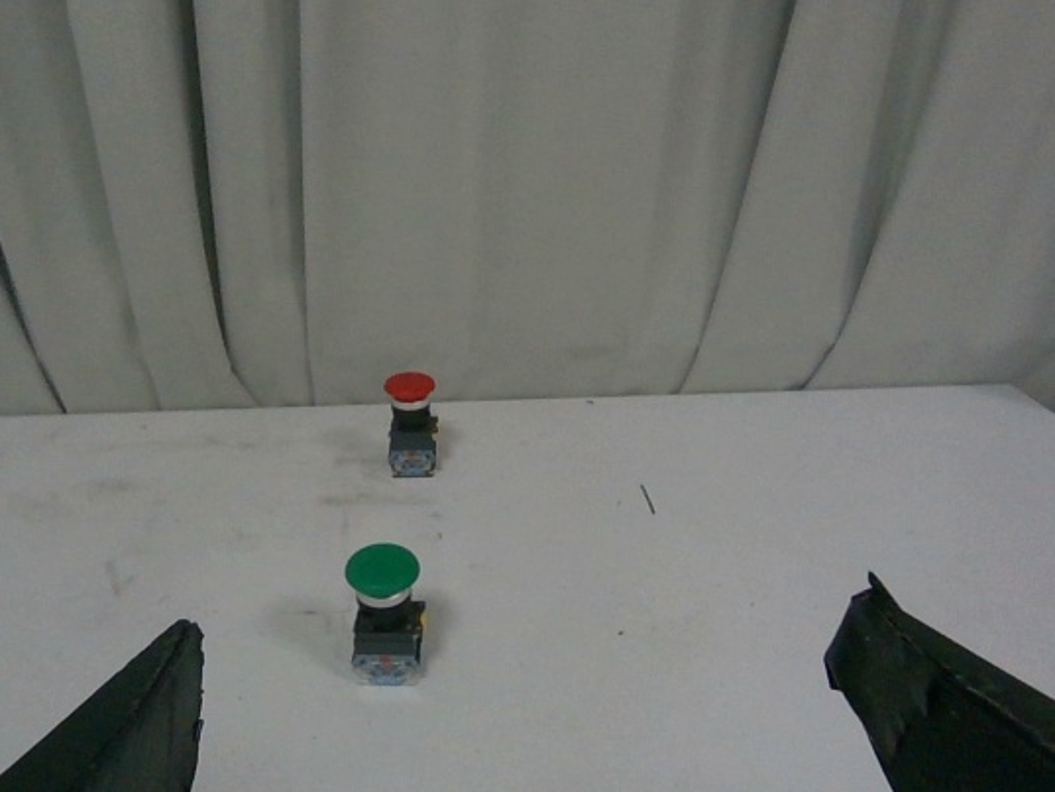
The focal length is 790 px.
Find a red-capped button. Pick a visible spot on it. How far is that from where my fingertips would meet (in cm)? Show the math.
Where the fingertips would meet: pixel (489, 623), depth ≈ 10.0 cm
Red-capped button: pixel (407, 388), depth ≈ 57.5 cm
Forward = object depth - fingertip depth = 57.5 - 10.0 = 47.5 cm
Right of the fingertips ≈ -2.3 cm
Down from the fingertips ≈ -6.6 cm
Straight-line distance = sqrt(forward^2 + right^2 + down^2) = sqrt(47.5^2 + (-2.3)^2 + (-6.6)^2) = 48.0 cm
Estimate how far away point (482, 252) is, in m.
0.613
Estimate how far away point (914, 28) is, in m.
0.559
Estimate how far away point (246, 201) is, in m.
0.585
